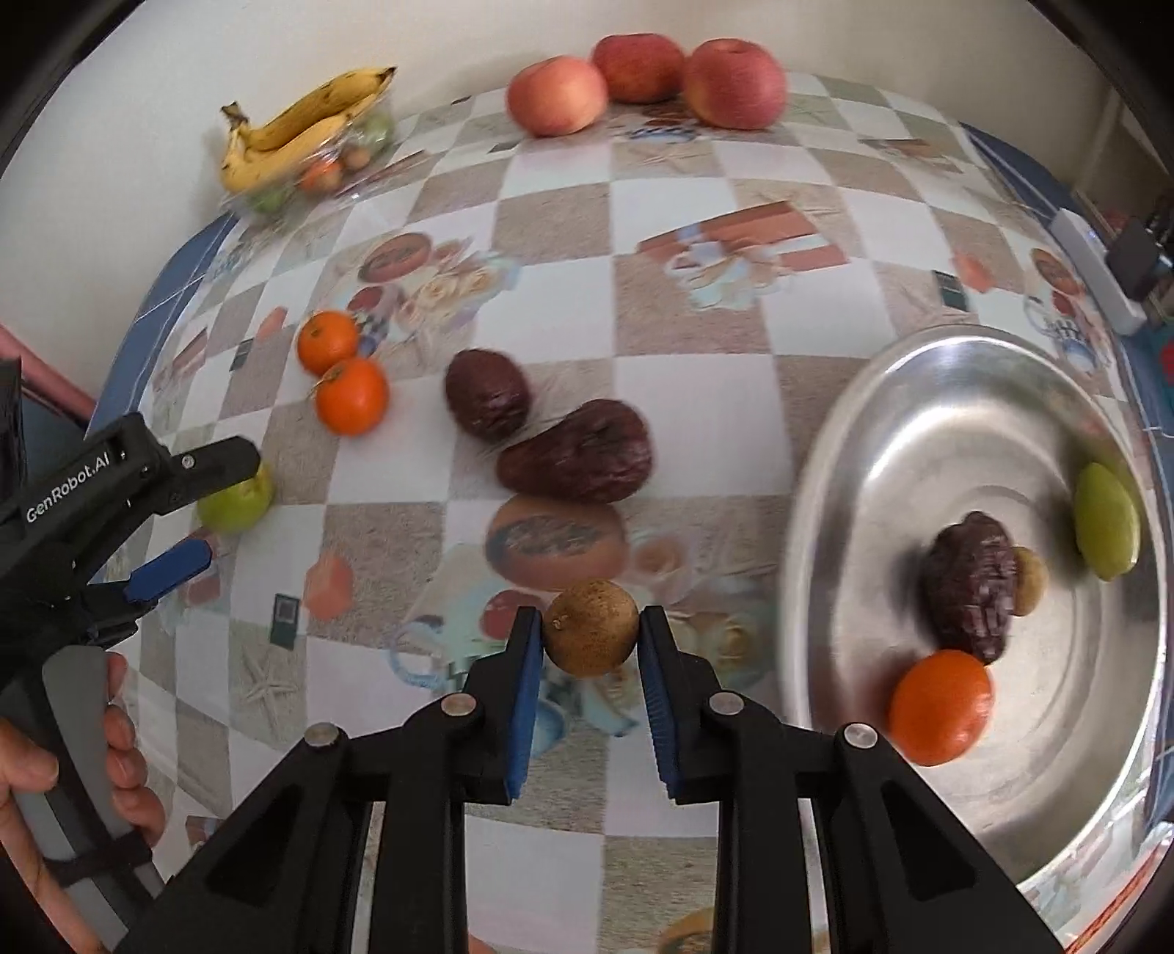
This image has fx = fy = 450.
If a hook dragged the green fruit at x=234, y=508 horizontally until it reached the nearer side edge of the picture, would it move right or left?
Left.

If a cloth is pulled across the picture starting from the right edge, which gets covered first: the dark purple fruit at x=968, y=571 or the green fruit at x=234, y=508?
The dark purple fruit.

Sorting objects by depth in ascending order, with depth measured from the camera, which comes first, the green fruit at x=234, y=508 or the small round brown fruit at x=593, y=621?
The small round brown fruit.

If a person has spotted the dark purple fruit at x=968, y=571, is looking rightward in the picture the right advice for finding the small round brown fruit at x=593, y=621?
No.

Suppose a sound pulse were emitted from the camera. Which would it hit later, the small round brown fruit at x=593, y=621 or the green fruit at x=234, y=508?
The green fruit.

